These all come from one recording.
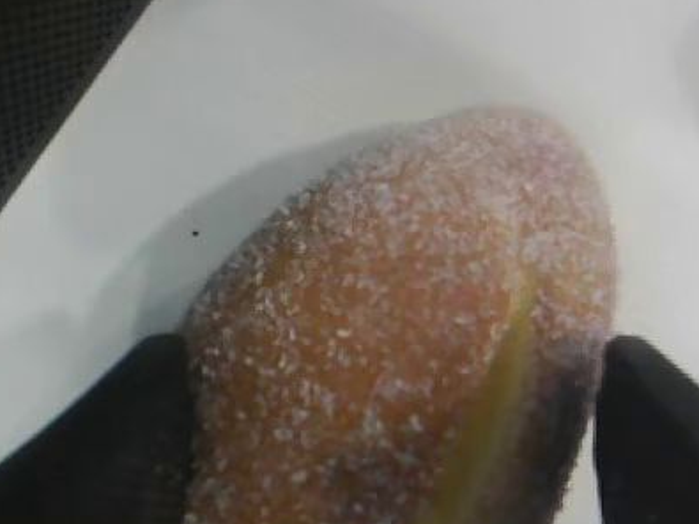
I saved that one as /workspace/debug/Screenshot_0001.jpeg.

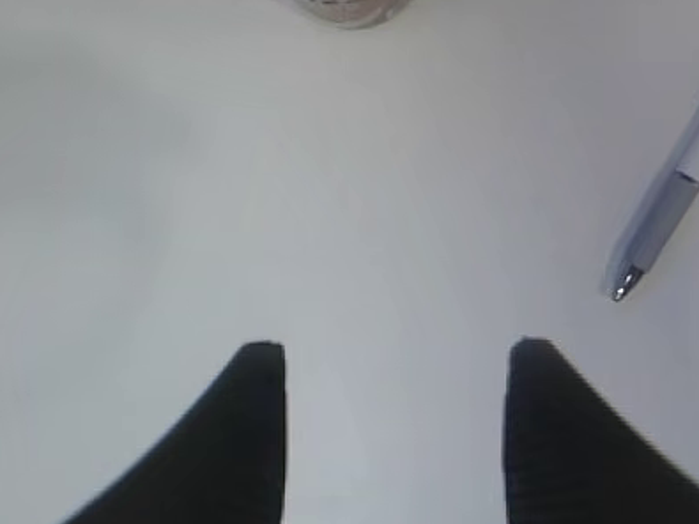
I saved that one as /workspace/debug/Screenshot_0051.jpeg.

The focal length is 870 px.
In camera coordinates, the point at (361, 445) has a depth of 37 centimetres.
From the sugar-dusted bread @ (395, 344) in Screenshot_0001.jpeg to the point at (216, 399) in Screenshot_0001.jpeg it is 2 centimetres.
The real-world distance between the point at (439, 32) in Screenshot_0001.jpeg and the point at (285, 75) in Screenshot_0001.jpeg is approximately 3 centimetres.
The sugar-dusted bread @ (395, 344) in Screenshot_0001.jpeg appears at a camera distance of 11 centimetres.
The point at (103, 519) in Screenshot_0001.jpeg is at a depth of 9 centimetres.
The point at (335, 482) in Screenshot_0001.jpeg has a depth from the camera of 11 centimetres.
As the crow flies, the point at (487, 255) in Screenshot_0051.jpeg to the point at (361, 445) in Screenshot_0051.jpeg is 9 centimetres.
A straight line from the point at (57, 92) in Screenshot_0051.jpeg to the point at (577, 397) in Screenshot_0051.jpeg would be 32 centimetres long.
